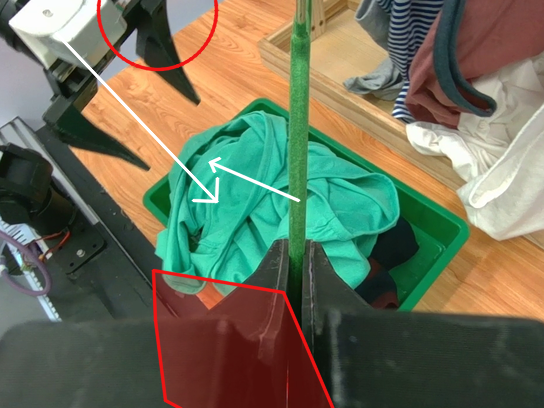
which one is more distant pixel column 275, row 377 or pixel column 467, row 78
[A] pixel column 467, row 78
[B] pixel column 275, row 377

[A] pixel column 467, row 78

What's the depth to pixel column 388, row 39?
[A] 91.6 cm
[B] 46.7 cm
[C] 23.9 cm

[B] 46.7 cm

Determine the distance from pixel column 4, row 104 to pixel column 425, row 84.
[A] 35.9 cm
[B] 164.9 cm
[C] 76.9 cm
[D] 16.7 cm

[C] 76.9 cm

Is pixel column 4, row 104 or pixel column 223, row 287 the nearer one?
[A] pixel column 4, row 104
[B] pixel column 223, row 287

[B] pixel column 223, row 287

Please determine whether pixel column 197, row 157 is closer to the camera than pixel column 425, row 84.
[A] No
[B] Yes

[A] No

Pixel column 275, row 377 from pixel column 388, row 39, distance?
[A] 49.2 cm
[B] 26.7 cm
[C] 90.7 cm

[A] 49.2 cm

